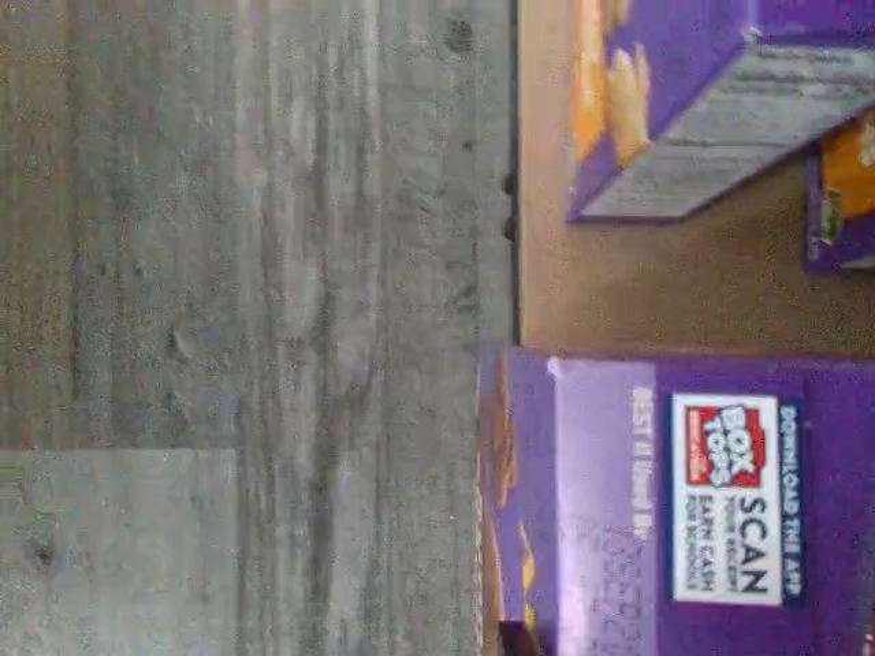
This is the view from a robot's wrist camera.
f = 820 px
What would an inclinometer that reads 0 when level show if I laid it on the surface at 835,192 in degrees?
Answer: 88 degrees
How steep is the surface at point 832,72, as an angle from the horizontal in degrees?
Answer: 90 degrees
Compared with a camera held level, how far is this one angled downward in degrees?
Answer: 87 degrees
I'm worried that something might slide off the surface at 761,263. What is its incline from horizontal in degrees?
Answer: 2 degrees
